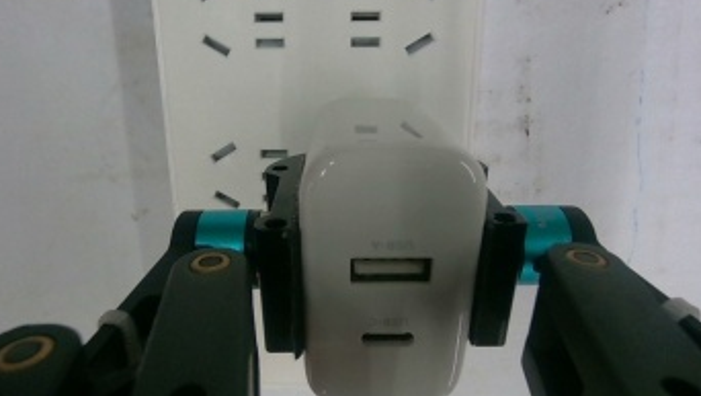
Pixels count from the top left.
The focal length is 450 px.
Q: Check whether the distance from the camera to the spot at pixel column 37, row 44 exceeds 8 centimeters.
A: Yes.
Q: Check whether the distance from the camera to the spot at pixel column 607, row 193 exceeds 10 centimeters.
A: Yes.
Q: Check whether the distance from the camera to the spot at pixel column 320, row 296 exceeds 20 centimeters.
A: No.
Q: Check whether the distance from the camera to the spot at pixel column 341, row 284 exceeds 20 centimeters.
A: No.
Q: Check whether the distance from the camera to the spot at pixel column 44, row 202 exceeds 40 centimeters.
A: No.
